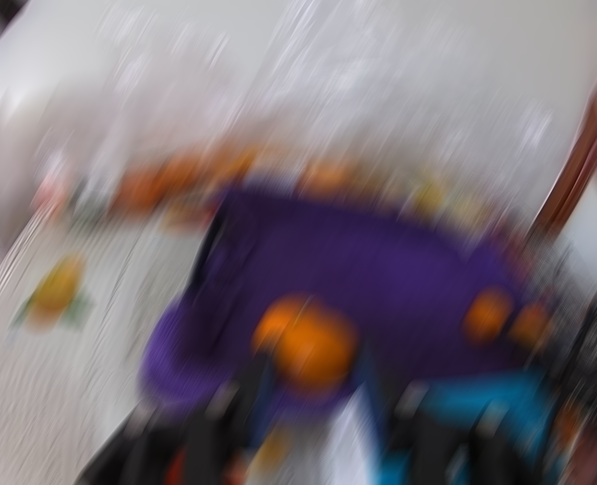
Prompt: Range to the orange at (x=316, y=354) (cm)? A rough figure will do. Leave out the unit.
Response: 10

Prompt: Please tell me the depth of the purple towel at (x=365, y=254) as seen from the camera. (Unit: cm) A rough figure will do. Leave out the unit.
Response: 27

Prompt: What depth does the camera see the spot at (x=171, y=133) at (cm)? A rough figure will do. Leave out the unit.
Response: 18

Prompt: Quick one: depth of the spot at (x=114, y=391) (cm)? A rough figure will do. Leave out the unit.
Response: 12

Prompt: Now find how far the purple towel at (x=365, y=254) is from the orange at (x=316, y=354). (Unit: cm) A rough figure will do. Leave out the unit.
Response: 19

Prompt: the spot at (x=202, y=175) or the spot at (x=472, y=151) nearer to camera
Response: spot at (x=472, y=151)

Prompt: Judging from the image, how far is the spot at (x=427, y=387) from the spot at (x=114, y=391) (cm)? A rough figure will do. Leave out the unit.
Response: 19

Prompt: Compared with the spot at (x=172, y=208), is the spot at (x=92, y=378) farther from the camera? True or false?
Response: false

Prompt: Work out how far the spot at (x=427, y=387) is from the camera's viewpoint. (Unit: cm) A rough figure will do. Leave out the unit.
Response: 12

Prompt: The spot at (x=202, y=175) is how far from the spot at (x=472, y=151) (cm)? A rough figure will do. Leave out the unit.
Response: 28

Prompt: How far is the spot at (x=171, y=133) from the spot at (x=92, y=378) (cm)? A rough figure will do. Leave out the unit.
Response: 18

